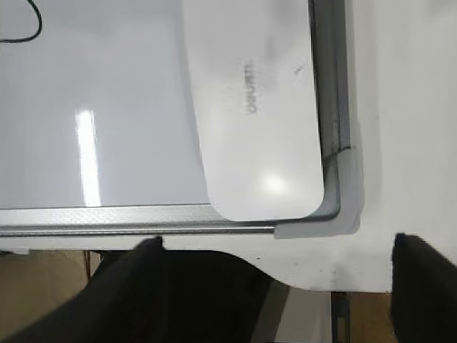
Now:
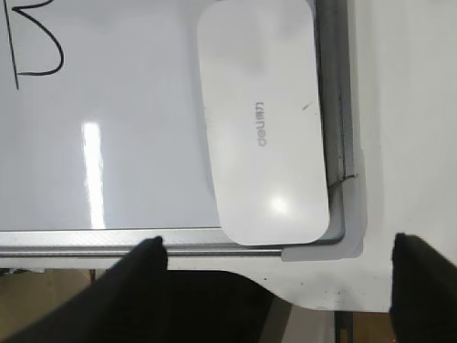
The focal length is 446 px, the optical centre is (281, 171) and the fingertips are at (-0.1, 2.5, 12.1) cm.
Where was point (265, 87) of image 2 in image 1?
[255, 45]
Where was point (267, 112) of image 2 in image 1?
[257, 76]
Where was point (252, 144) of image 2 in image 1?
[241, 112]
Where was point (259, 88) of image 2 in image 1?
[250, 44]
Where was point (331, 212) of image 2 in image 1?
[326, 185]
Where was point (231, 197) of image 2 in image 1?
[220, 170]
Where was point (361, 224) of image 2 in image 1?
[358, 199]
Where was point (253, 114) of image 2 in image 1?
[242, 78]
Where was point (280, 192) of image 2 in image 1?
[272, 167]
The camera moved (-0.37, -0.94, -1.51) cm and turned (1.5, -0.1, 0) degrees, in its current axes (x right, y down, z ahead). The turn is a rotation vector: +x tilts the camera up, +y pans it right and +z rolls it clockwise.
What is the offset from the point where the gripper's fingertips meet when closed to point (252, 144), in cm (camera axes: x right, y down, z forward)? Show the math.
Match in image 1: (241, 112)
Lens distortion: small
Corrected for the turn = (241, 112) rotated by (-1.5, 0.1, 0) degrees = (242, 124)
Parallax in y = 124 − 144 = -20 px
Pixels from centre = 124 − 171 = -47 px
Depth = (focal length × move down − pixels from centre × move ahead) / parallax = (446 × (-0.94) − (-47) × (-1.51)) / (-20) = (-419.24 − 70.97) / (-20) = -490.21 / (-20) = 24.5 cm
Right of the camera = (x − centre x) × depth / focal length = (252 − 281) × 24.5 / 446 = -1.6 cm
Down from the camera = (y − centre y) × depth / focal length = (144 − 171) × 24.5 / 446 = -1.5 cm
From the fingertips = (right, down, depth) − fingertips = (-1.6, -1.5, 24.5) − (-0.1, 2.5, 12.1) = (-1.5, -4.0, 12.4) cm
Between the fingers? no
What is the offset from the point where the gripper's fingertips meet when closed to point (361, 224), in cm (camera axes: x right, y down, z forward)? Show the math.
Match in image 1: (358, 199)
Lens distortion: small
Corrected for the turn = (358, 199) rotated by (-1.5, 0.1, 0) degrees = (359, 211)
Parallax in y = 211 − 224 = -13 px
Pixels from centre = 211 − 171 = 40 px
Depth = (focal length × move down − pixels from centre × move ahead) / parallax = (446 × (-0.94) − 40 × (-1.51)) / (-13) = (-419.24 − (-60.4)) / (-13) = -358.84 / (-13) = 27.6 cm
Right of the camera = (x − centre x) × depth / focal length = (361 − 281) × 27.6 / 446 = 5.0 cm
Down from the camera = (y − centre y) × depth / focal length = (224 − 171) × 27.6 / 446 = 3.3 cm
From the fingertips = (right, down, depth) − fingertips = (5.0, 3.3, 27.6) − (-0.1, 2.5, 12.1) = (5.1, 0.8, 15.5) cm
Between the fingers? no
